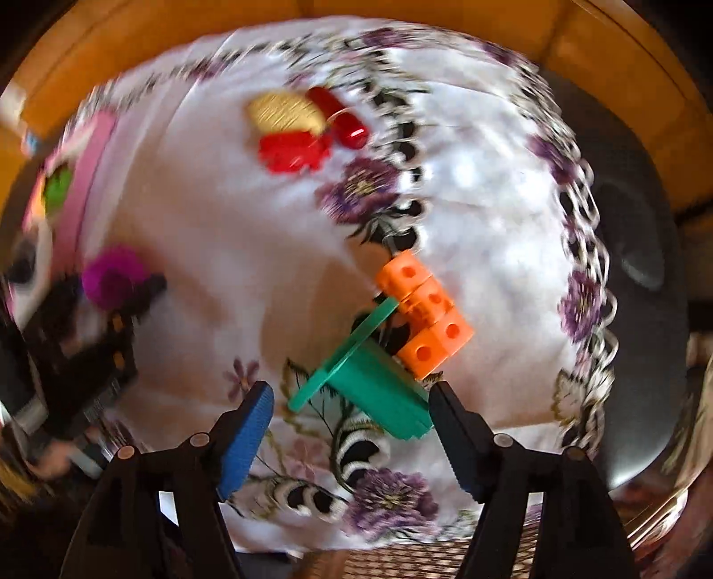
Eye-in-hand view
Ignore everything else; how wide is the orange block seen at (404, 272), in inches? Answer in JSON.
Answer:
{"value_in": 1.0}
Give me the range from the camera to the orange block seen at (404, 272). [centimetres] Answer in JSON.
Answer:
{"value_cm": 14.0}
